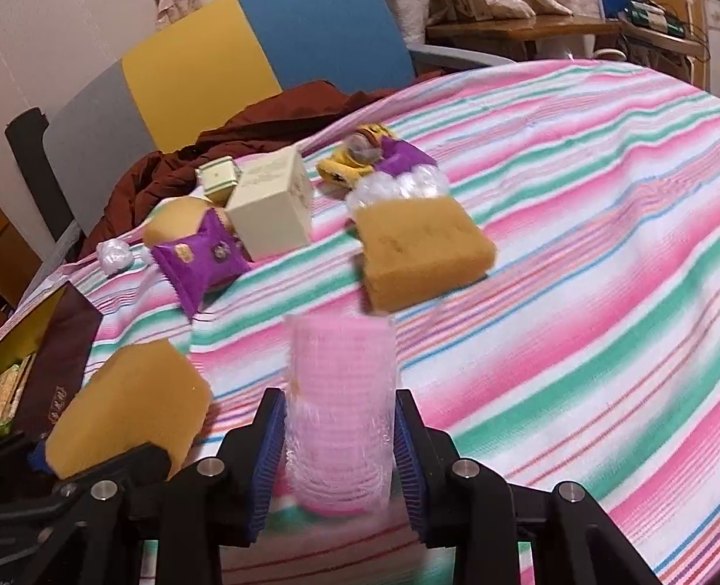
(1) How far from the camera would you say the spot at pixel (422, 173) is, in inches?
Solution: In this image, the depth of the spot at pixel (422, 173) is roughly 9.1 inches.
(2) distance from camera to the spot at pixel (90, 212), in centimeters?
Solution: The spot at pixel (90, 212) sits 87.9 centimeters from the camera.
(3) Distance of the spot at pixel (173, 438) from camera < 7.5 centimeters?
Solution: no
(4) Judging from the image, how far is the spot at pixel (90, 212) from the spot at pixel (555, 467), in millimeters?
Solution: The Euclidean distance from the spot at pixel (90, 212) to the spot at pixel (555, 467) measures 1230 millimeters.
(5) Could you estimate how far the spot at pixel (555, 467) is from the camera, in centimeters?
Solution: The depth of the spot at pixel (555, 467) is 11.5 centimeters.
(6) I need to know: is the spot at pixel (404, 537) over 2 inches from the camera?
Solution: yes
